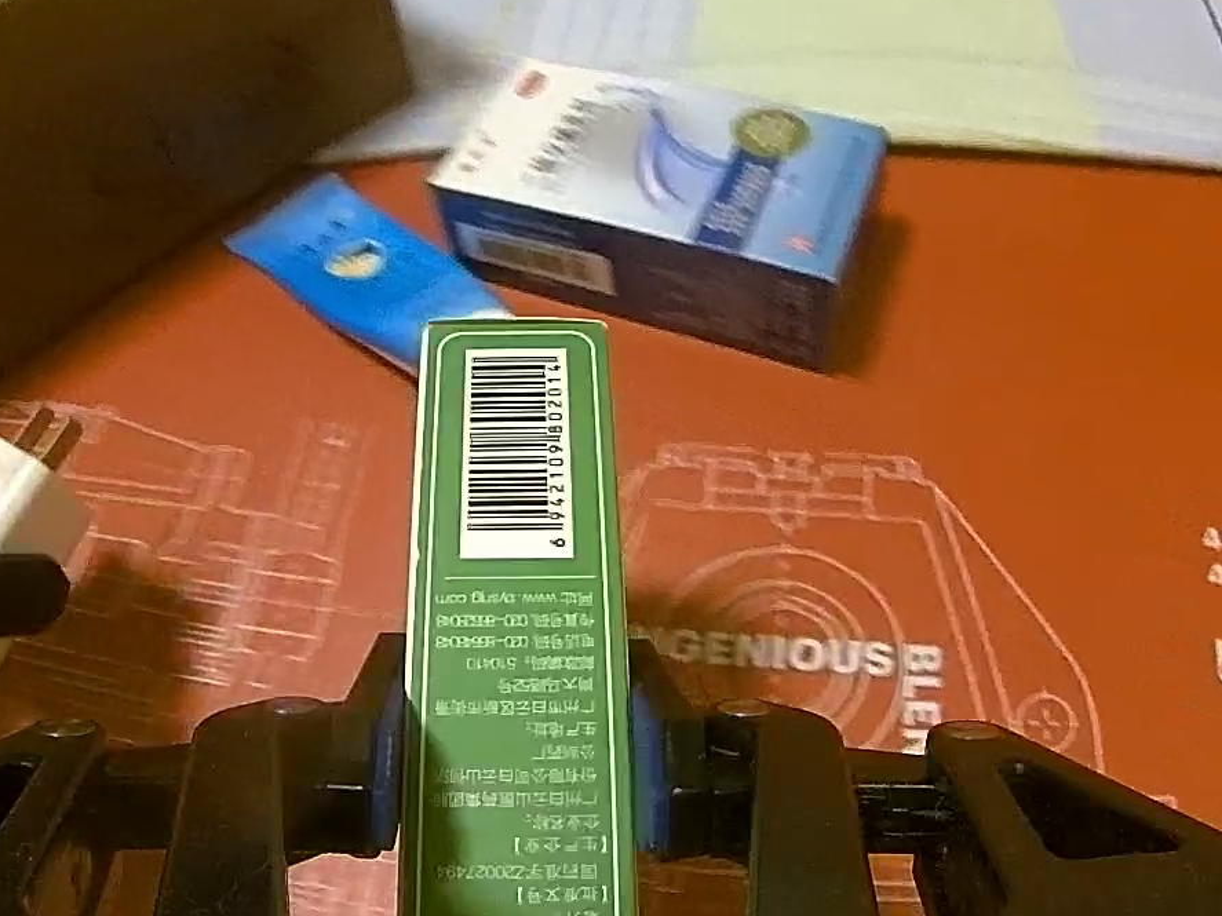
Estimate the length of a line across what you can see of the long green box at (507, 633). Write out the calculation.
Physical span ≈ 2.7 cm
Edges: (406, 631), (626, 637)
Span in pixels = √((626 − 406)² + (637 − 631)²) = 220 px
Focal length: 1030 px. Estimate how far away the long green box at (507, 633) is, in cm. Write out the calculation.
Depth = focal length × physical span / span in pixels = 1030 × 2.7 / 220 = 12.6 cm
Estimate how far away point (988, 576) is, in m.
0.233
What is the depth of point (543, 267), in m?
0.295
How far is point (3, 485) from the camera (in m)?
0.212
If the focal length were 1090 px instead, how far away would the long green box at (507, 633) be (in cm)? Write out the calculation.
Depth = focal length × physical span / span in pixels = 1090 × 2.7 / 220 = 13.4 cm
